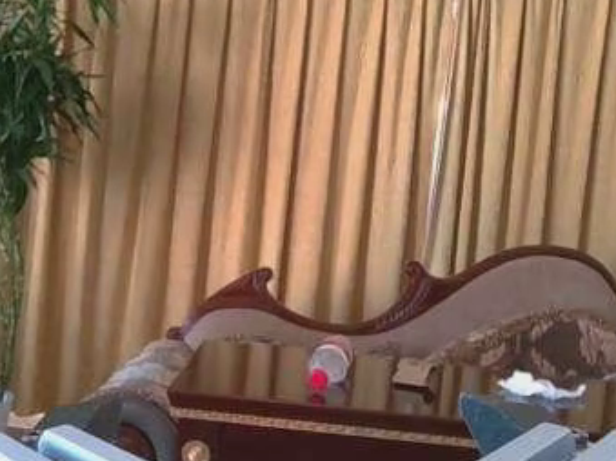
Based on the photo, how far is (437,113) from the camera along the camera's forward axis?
128.64 inches

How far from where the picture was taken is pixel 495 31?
3318 millimetres

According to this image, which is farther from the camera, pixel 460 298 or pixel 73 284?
pixel 73 284

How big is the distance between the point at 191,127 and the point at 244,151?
0.263m

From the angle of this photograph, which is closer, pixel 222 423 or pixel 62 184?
pixel 222 423

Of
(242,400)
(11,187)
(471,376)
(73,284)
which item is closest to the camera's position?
(242,400)

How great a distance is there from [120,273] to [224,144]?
0.757 meters

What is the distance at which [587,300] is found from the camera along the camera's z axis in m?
2.690

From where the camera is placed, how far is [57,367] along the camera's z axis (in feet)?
10.520

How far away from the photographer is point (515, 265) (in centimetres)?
273.8

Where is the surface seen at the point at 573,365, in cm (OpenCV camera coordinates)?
(87.8, 45.1, 243.4)

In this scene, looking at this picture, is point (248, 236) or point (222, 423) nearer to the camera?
point (222, 423)

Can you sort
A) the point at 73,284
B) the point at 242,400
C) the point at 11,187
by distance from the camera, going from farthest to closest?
1. the point at 73,284
2. the point at 11,187
3. the point at 242,400

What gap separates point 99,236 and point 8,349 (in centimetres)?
79.8

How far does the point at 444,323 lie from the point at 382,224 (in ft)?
2.288

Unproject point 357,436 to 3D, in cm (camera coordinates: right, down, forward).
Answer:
(7.4, 31.7, 110.1)

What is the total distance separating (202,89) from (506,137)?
1.396 meters

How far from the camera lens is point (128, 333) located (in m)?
3.240

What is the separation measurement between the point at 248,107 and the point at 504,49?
1.191 metres

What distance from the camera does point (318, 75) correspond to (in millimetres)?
3252

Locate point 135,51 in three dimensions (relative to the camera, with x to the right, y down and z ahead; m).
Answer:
(-0.786, -0.814, 3.214)

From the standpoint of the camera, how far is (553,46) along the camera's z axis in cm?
333.7

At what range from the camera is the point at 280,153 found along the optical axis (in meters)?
3.246
